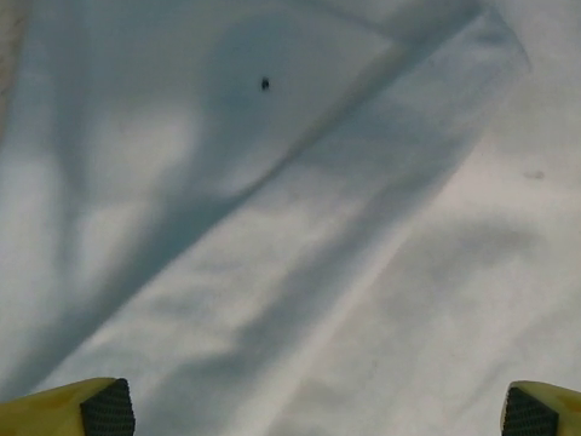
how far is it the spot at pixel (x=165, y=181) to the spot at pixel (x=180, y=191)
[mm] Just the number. 6
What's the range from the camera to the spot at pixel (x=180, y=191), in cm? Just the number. 15.7
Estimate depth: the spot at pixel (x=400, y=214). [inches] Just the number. 6.7
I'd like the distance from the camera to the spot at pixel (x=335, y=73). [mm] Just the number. 156
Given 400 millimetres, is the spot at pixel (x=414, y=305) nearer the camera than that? Yes
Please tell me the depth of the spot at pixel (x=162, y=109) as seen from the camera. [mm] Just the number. 151
